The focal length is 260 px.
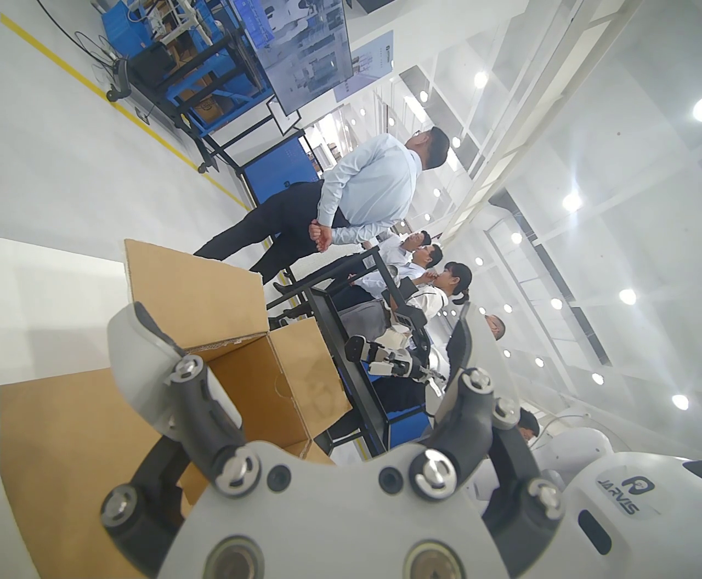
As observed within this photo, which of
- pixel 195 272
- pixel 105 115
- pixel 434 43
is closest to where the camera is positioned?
pixel 195 272

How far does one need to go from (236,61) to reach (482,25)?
3332 mm

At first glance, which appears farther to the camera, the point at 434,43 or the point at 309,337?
the point at 434,43

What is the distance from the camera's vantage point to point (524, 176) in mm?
4903

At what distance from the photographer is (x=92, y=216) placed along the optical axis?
45.35 inches

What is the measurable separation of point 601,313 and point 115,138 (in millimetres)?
6749

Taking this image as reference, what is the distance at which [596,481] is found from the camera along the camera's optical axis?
1.051ft

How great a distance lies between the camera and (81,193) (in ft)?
3.750

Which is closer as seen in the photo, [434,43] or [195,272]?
[195,272]

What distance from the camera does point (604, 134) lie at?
348.1 cm

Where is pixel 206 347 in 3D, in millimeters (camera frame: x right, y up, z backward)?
(-163, -67, -328)

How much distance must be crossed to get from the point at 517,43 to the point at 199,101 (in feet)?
14.683

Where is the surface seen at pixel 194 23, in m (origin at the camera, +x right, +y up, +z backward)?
(-1.075, 2.055, -1.818)

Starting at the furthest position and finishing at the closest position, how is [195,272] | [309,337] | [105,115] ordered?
[105,115], [309,337], [195,272]

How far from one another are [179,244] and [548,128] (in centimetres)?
574.1

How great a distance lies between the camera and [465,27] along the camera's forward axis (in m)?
3.074

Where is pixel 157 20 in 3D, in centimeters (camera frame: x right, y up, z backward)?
(-136.0, 208.7, -177.6)

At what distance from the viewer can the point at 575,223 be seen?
432.8 cm

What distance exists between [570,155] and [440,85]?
247.9cm

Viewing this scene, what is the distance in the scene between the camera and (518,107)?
3952 mm

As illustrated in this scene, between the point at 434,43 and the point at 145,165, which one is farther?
the point at 434,43

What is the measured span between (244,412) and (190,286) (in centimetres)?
31.4

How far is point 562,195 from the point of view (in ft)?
14.194
